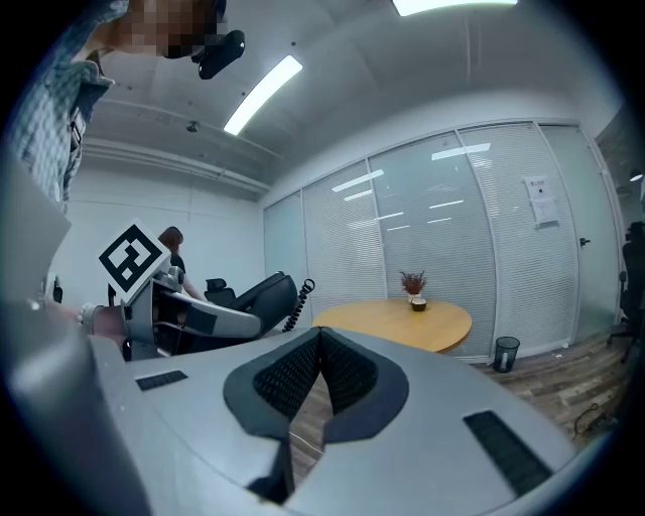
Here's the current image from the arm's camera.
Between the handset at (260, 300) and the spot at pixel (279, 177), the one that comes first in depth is the handset at (260, 300).
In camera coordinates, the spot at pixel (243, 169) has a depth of 248 centimeters.
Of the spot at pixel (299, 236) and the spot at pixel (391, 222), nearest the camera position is the spot at pixel (391, 222).
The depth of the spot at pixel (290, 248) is 227 centimeters.
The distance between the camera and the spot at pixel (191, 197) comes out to 189 centimeters.
